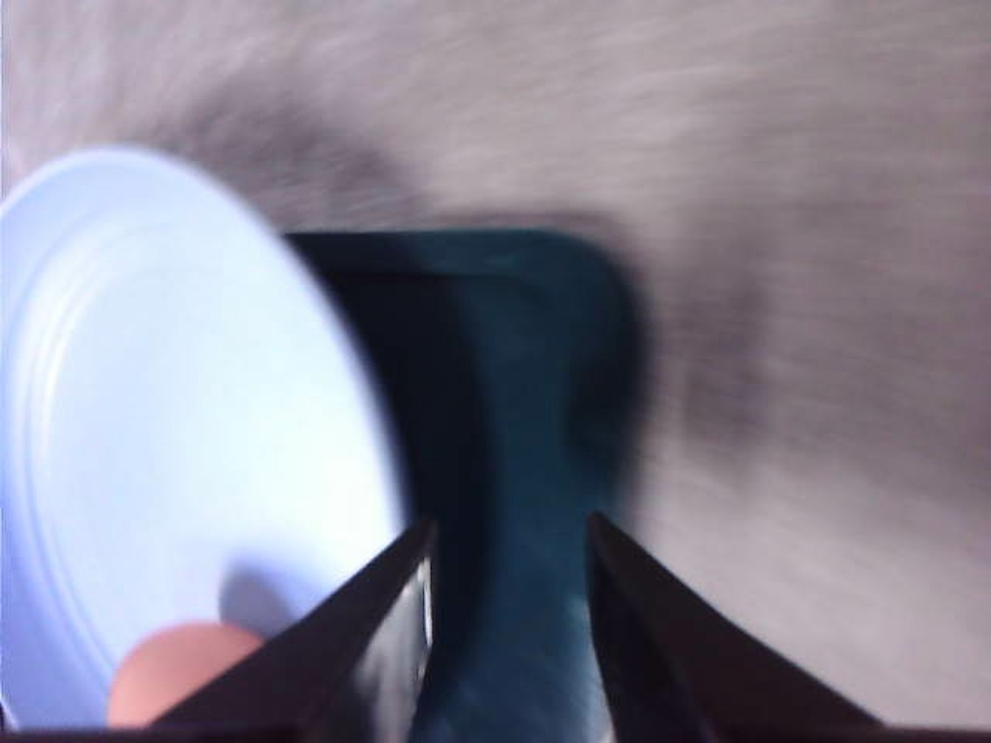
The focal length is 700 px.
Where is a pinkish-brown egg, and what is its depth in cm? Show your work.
Location: (178, 674)
Opposite edges: (108, 710), (228, 625)
Span in pixels = sqrt((228 - 108)**2 + (710 - 625)**2) = 147 px
Actual span ~ 3.5 cm
Depth = focal length * actual span / span in pixels = 700 * 3.5 / 147 = 16.7 cm
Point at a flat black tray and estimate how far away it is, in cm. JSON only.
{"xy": [525, 389], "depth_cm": 15.8}
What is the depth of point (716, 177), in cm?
13.6
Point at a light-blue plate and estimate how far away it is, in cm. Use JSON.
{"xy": [154, 389], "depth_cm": 22.0}
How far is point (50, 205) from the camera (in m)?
0.201
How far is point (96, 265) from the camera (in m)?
0.214
